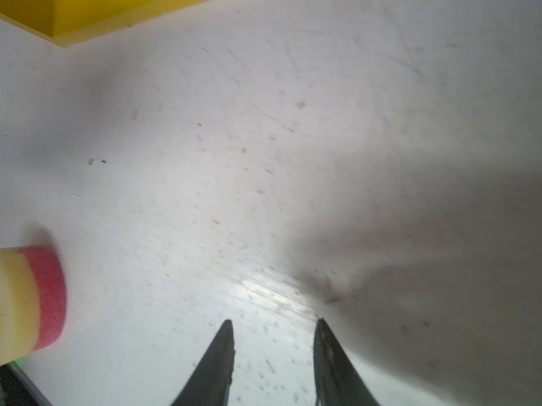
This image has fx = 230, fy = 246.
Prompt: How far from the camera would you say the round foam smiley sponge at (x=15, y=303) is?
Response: It's 7.9 in away.

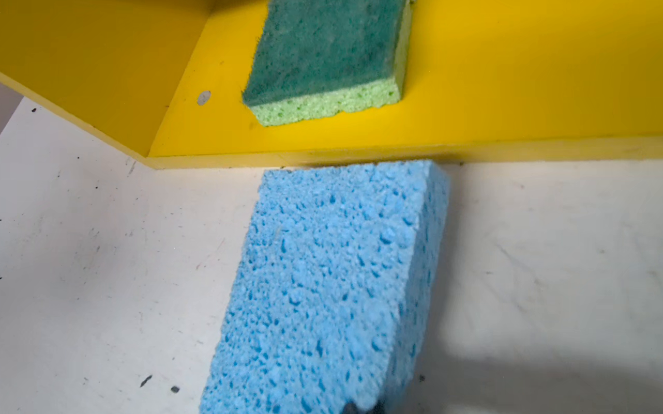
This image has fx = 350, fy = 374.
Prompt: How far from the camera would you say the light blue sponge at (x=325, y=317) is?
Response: It's 3.9 in away.

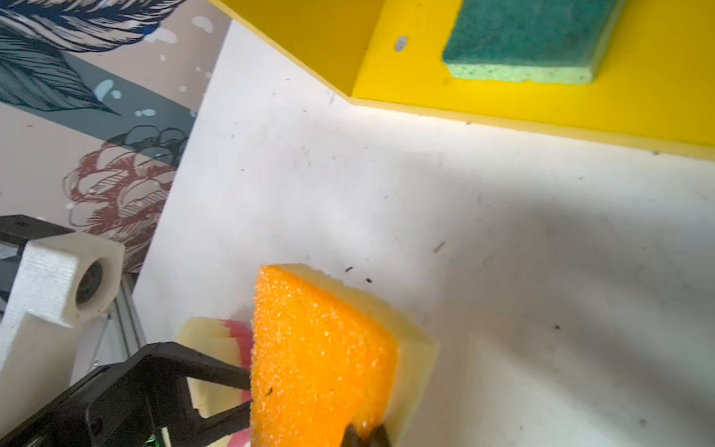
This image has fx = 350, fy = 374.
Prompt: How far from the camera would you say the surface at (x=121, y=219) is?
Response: It's 21.4 in away.

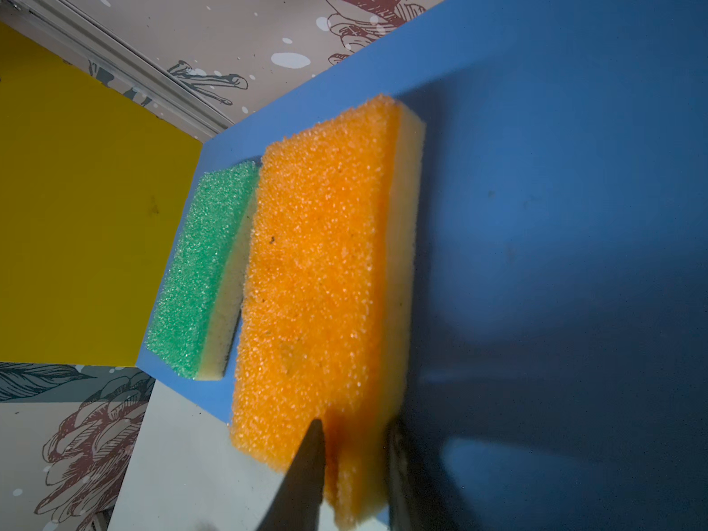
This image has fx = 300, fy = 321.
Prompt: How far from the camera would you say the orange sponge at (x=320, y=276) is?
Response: It's 4.2 in away.

